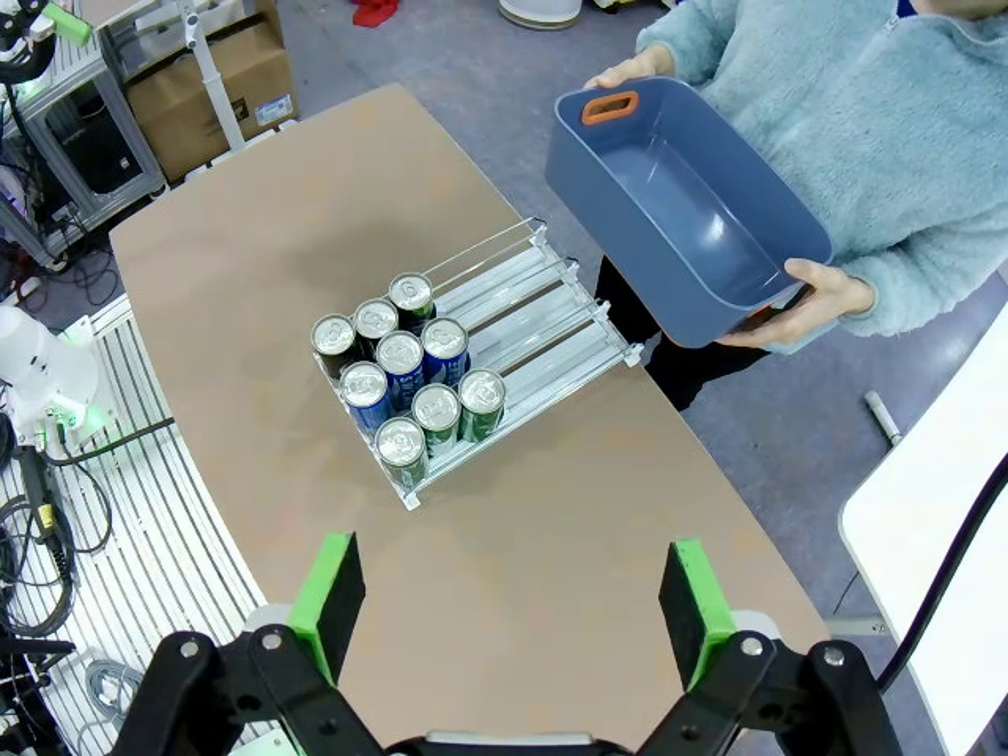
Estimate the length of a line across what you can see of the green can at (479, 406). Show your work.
Physical size: about 4.3 cm
Endpoints: (462, 406), (503, 406)
Size in pixels = 503 - 462 = 41 px
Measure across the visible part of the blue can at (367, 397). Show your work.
Physical size: about 4.7 cm
Endpoints: (348, 406), (389, 388)
Size in pixels = sqrt((389 - 348)^2 + (406 - 388)^2) = 45 px
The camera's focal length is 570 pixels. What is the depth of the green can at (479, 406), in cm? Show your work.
Depth = focal length * physical size / size in pixels = 570 * 4.3 / 41 = 59.8 cm
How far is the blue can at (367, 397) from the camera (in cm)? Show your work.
Depth = focal length * physical size / size in pixels = 570 * 4.7 / 45 = 59.5 cm
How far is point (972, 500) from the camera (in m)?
0.779
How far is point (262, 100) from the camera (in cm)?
178.0
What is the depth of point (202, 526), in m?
0.780
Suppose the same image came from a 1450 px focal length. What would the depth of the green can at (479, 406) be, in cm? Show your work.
Depth = focal length * physical size / size in pixels = 1450 * 4.3 / 41 = 152.1 cm
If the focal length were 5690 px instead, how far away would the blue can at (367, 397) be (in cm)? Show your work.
Depth = focal length * physical size / size in pixels = 5690 * 4.7 / 45 = 594.3 cm
